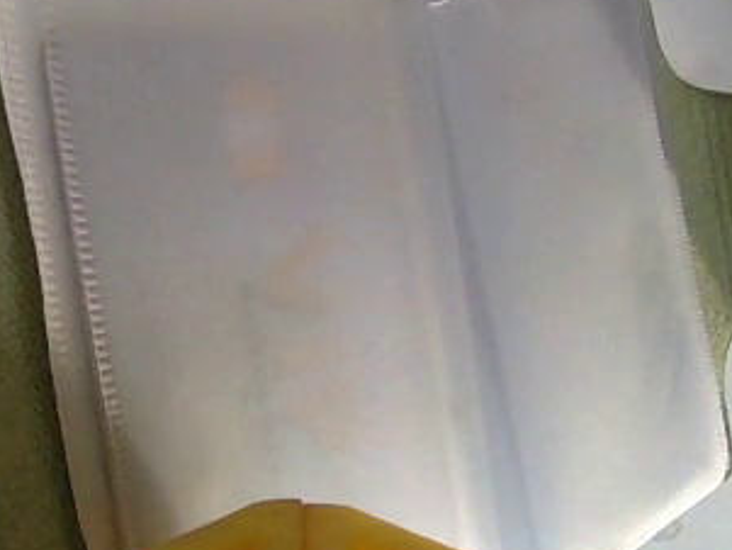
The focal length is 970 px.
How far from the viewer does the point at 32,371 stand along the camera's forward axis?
0.088m

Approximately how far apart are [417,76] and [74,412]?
70 mm

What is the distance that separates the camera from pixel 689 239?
189mm

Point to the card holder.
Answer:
(336, 273)

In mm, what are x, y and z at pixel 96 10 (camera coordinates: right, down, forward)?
(-27, -26, 92)

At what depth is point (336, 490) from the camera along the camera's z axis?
118mm

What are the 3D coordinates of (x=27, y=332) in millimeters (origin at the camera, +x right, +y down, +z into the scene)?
(-31, 5, 88)

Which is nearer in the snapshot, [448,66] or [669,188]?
[448,66]

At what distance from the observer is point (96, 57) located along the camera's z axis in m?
0.091

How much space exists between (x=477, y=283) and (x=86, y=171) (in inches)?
2.70

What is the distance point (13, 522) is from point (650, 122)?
0.133 metres

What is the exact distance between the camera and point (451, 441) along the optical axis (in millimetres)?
136

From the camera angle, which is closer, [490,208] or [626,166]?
[490,208]

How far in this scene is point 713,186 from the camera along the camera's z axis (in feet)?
0.655

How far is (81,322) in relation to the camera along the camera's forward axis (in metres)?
0.091

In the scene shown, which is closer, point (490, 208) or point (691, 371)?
point (490, 208)

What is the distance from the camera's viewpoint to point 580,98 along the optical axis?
0.163m

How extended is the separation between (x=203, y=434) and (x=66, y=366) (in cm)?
1.8
